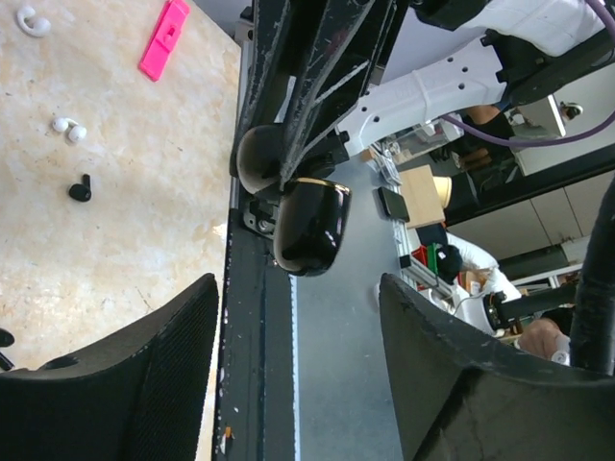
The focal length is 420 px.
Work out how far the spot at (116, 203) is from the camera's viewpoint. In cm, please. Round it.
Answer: 40
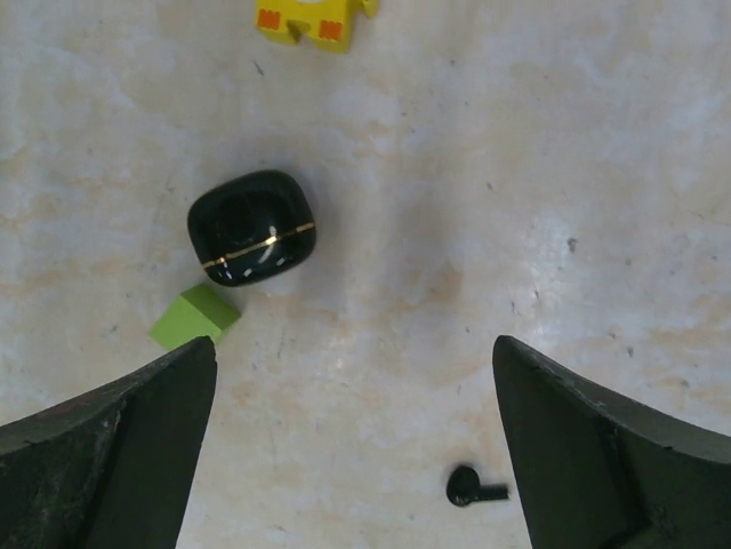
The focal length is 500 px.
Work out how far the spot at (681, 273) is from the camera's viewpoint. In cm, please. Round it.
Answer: 21
